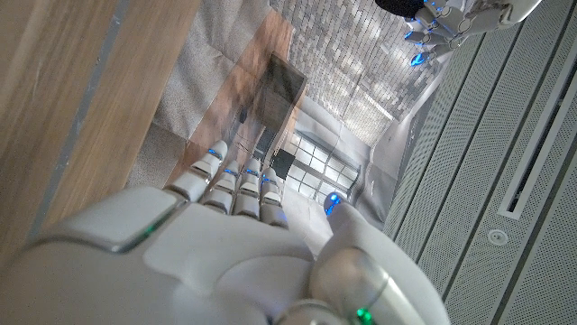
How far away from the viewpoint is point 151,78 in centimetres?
36.7

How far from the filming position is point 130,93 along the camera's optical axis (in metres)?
0.310

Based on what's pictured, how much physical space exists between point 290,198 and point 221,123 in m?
0.282

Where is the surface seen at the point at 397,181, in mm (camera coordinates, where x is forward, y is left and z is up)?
(778, -438, -52)

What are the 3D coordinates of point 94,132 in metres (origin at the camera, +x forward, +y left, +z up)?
(0.260, 0.247, 0.042)

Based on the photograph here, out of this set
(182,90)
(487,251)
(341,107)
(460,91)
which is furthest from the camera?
(460,91)

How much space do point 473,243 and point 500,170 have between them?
391mm

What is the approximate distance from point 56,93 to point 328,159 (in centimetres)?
59.3

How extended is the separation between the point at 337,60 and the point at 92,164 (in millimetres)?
631

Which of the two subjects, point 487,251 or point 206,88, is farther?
point 487,251

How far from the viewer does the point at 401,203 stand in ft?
4.902

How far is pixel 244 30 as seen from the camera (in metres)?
0.514

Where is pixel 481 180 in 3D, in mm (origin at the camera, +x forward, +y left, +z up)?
(1134, -1118, -67)

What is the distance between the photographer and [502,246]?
0.980 meters

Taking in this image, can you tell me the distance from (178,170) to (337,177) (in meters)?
0.481

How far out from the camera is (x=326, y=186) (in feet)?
2.193

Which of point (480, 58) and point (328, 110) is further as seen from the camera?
point (480, 58)

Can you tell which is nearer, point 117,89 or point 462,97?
point 117,89

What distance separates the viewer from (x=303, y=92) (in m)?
0.583

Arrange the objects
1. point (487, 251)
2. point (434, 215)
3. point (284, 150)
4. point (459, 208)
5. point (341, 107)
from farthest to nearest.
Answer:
point (434, 215) > point (459, 208) > point (487, 251) > point (341, 107) > point (284, 150)

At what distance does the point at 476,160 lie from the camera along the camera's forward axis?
118.3cm

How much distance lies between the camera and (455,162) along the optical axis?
4.172ft

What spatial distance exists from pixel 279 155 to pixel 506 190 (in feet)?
4.096
